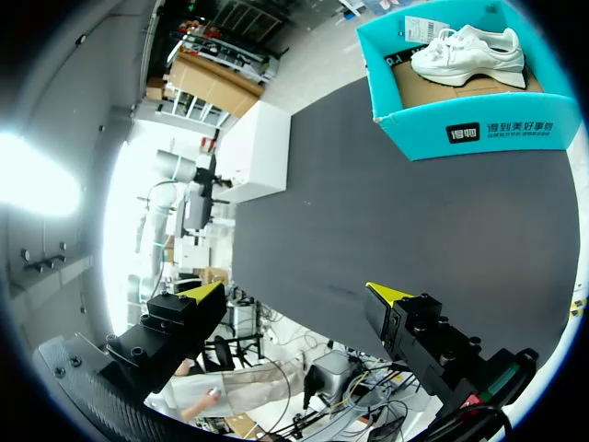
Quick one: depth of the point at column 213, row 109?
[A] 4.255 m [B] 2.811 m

[A]

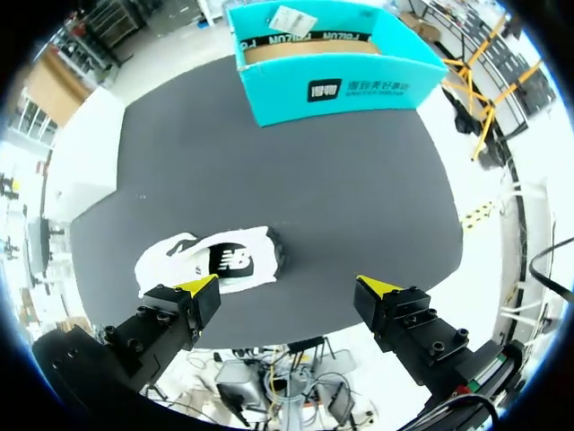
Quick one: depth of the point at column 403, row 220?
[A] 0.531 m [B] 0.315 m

[B]

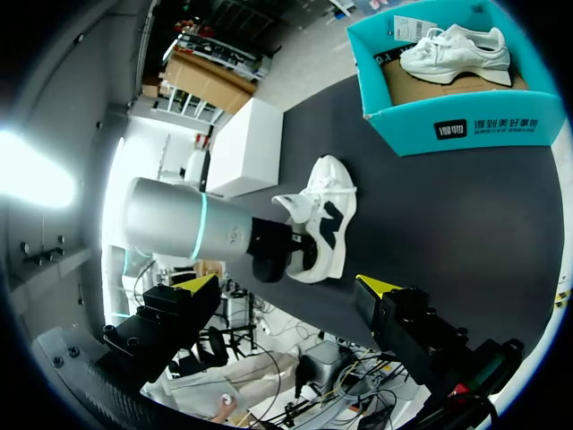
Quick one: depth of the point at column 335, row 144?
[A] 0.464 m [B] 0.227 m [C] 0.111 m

[A]

